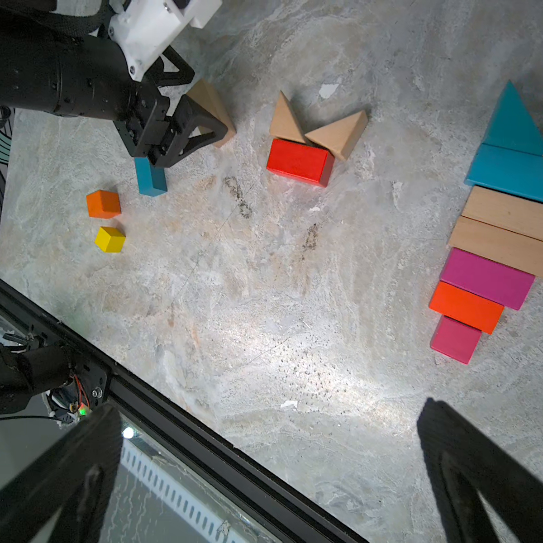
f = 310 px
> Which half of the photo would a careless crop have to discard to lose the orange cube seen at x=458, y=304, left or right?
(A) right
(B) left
(A)
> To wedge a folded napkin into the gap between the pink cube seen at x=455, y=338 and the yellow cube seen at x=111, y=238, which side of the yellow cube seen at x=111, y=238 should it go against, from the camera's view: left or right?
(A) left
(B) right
(B)
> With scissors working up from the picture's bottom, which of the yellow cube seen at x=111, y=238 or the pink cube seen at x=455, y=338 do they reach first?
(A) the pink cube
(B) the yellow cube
(A)
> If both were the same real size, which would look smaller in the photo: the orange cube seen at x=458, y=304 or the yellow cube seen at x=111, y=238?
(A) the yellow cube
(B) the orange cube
(A)
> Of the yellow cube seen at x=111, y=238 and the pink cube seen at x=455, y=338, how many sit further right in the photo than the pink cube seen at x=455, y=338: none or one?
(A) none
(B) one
(A)
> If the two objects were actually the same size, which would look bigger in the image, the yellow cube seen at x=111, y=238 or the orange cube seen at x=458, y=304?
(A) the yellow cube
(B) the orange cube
(B)
